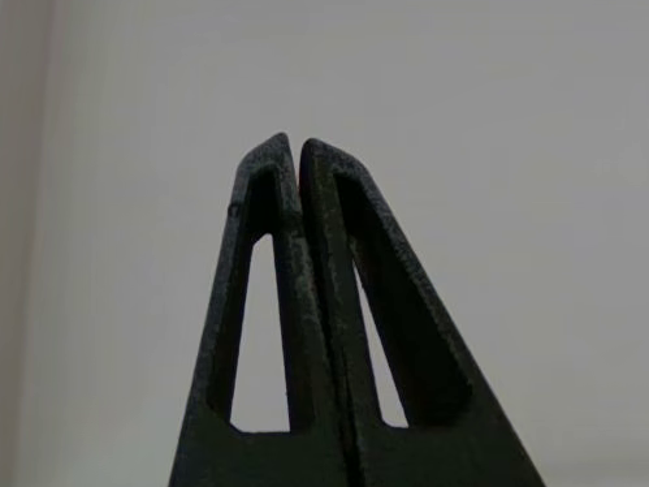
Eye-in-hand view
Depth of pixel column 595, row 410 from the viewer, in centimeters? -> The camera is 26.8 cm from pixel column 595, row 410.
What's the z-distance of pixel column 571, row 108 from the camera, in centimeters? -> 33.4 cm or so.
Give the depth of pixel column 46, row 421 relative to the camera. (Unit: centimeters) -> Estimated at 25.4 cm.
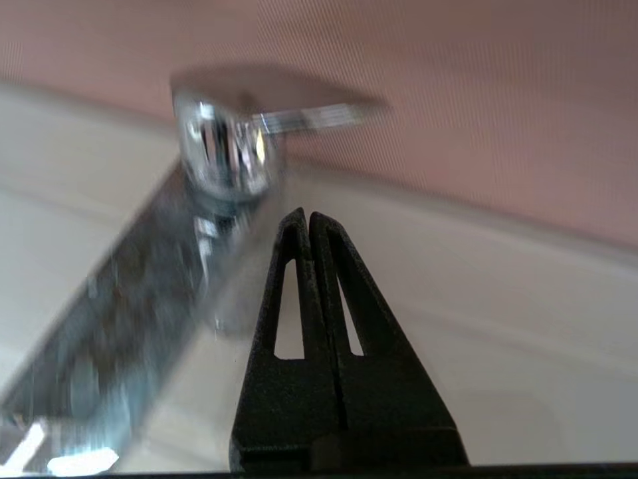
Depth of pixel column 598, row 263 from the viewer, in centimeters? -> The camera is 21.5 cm from pixel column 598, row 263.
What's the z-distance of pixel column 244, row 24 from the camera, in centimeters? -> 18.7 cm or so.
Give the depth of pixel column 476, row 378 relative to the camera. (Unit: centimeters) -> Estimated at 24.8 cm.
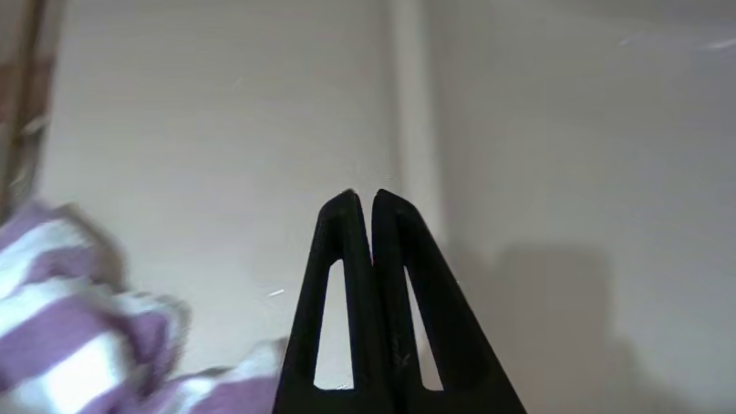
Depth of pixel column 719, row 108 from the viewer, in centimeters? -> The camera is 39.1 cm from pixel column 719, row 108.
What's the z-distance of pixel column 546, row 121 from the camera, in centimeters? -> 38.5 cm or so.
Give the depth of pixel column 608, row 136 relative to the camera. (Unit: centimeters) -> Estimated at 38.4 cm.
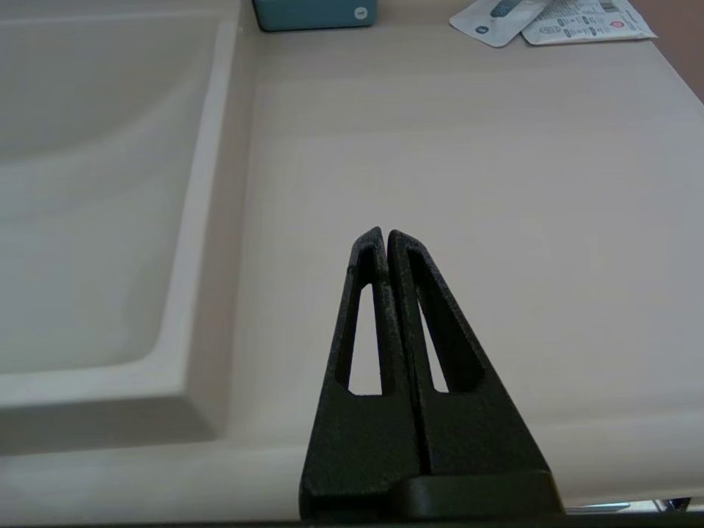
Depth of pixel column 103, row 420 from the viewer, in centimeters? -> The camera is 21.7 cm from pixel column 103, row 420.
What's the z-distance of pixel column 40, row 507 from the camera, in centimeters? -> 22.8 cm or so.
Give the depth of pixel column 224, row 332 relative to the camera. (Unit: centimeters) -> Estimated at 26.4 cm.
